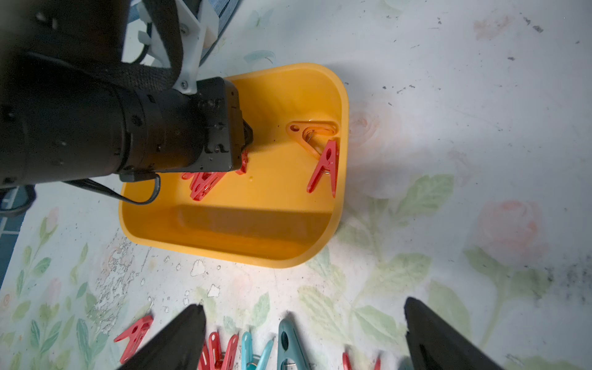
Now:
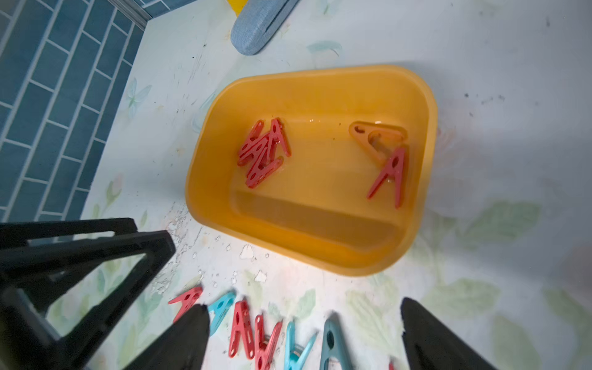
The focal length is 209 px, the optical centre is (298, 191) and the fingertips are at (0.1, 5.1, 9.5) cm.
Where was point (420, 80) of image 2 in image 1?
[332, 74]
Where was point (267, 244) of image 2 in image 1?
[218, 254]
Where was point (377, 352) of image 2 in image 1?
[332, 344]
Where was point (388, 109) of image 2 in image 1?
[317, 106]
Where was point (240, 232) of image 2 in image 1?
[189, 246]
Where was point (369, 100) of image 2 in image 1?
[298, 99]
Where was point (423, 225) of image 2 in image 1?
[360, 210]
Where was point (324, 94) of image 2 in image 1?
[256, 98]
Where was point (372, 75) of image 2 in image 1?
[292, 73]
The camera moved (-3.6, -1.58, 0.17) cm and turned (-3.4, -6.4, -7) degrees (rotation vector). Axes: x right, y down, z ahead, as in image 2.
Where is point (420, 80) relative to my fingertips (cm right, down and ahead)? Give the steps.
Same point in image 1: (332, 74)
Lens distortion: small
Corrected for the turn = (332, 74) rotated by (3.4, 6.4, 7) degrees = (374, 60)
Parallax in x = 374 − 420 = -46 px
Pixels from centre = 374 − 298 = 76 px
Depth = (focal length × move right − pixels from centre × move ahead) ÷ parallax = (209 × (-3.6) − 76 × 0.17) ÷ (-46) = (-752.4 − 12.92) ÷ (-46) = -765.32 ÷ (-46) = 16.6 cm
Right of the camera ≈ 9.7 cm
Down from the camera ≈ -8.2 cm
Offset = (right, down, depth) − fingertips = (9.7, -8.2, 16.6) − (0.1, 5.1, 9.5) = (9.6, -13.3, 7.1) cm
Between the fingers? no
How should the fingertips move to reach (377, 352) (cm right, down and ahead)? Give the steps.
Same point in image 1: (332, 344)
Lens distortion: small
Corrected for the turn = (332, 344) rotated by (3.4, 6.4, 7) degrees = (337, 333)
Parallax in x = 337 − 377 = -40 px
Pixels from centre = 337 − 298 = 39 px
Depth = (focal length × move right − pixels from centre × move ahead) ÷ parallax = (209 × (-3.6) − 39 × 0.17) ÷ (-40) = (-752.4 − 6.63) ÷ (-40) = -759.03 ÷ (-40) = 19.0 cm
Right of the camera ≈ 7.2 cm
Down from the camera ≈ 13.7 cm
Offset = (right, down, depth) − fingertips = (7.2, 13.7, 19.0) − (0.1, 5.1, 9.5) = (7.1, 8.6, 9.5) cm
Between the fingers? no
